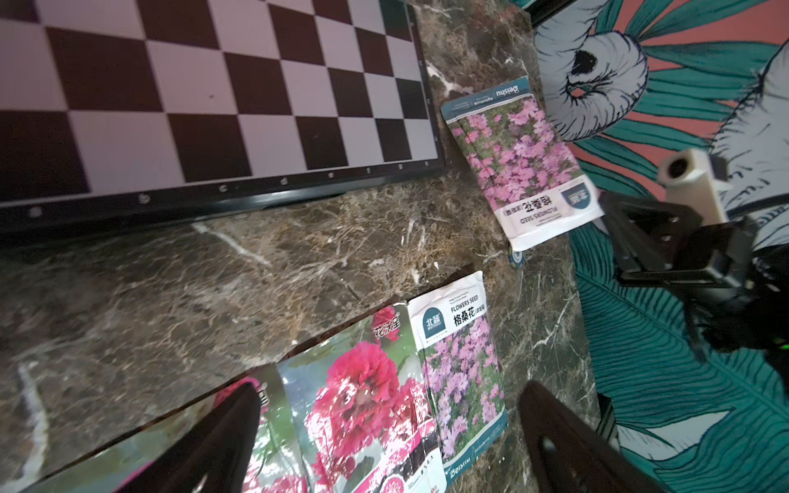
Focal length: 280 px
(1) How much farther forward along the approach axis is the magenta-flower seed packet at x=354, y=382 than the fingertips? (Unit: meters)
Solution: It's 0.076 meters.
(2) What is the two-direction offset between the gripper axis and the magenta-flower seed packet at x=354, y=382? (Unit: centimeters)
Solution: It's 2.4 centimeters to the left and 9.4 centimeters down.
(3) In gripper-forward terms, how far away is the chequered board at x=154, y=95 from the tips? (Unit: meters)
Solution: Looks like 0.080 meters.
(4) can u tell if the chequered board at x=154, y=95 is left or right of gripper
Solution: That's left.
